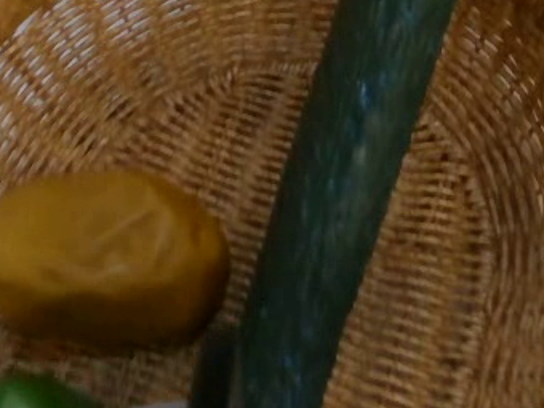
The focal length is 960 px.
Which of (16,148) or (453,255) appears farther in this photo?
(16,148)

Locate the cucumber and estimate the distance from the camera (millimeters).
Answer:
(359, 140), 315 millimeters

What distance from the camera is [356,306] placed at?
35.8cm

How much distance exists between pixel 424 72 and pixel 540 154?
0.064 meters

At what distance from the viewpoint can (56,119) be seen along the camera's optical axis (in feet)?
1.326

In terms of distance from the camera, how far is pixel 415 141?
0.384 meters

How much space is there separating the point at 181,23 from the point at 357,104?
4.94 inches

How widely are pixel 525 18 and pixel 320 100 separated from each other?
83 millimetres

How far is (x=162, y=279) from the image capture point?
1.058ft

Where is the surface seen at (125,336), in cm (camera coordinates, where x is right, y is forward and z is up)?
(-5.1, 34.0, -4.7)

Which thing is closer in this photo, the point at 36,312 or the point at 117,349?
the point at 36,312

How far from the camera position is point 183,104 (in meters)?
0.410

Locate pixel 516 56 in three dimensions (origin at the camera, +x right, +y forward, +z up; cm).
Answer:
(9.1, 36.3, 5.5)

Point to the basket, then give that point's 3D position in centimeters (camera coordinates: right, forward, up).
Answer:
(80,8), at (-7.8, 39.2, 7.9)

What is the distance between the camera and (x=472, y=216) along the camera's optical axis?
36.6 centimetres

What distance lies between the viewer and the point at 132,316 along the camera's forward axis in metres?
0.328

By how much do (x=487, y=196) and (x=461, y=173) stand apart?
1.3 centimetres

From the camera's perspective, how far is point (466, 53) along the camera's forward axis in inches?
15.04

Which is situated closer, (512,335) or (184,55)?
(512,335)
